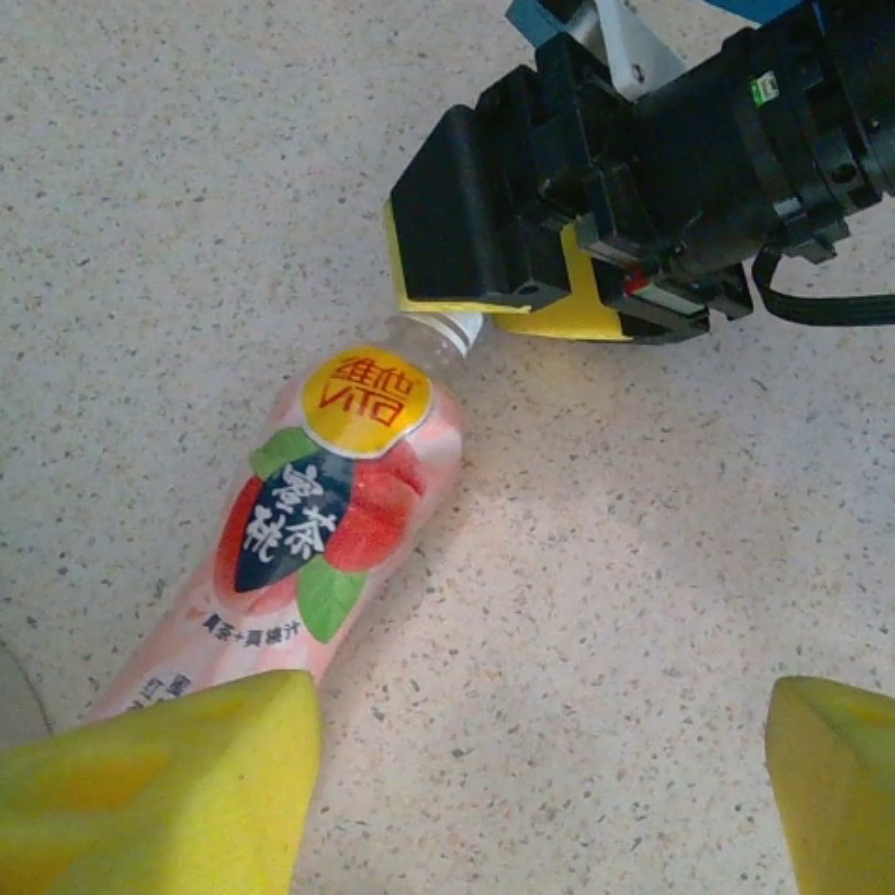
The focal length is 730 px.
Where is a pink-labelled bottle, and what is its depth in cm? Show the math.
Location: (355, 465)
Endpoints: (237, 490), (384, 578)
Size in the image = sqrt((384 - 237)^2 + (578 - 490)^2) = 171 px
Actual size: about 5.4 cm
Depth = focal length * actual size / size in the image = 730 * 5.4 / 171 = 23.1 cm
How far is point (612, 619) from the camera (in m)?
0.274
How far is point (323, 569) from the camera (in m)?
0.219
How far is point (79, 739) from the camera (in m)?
0.071
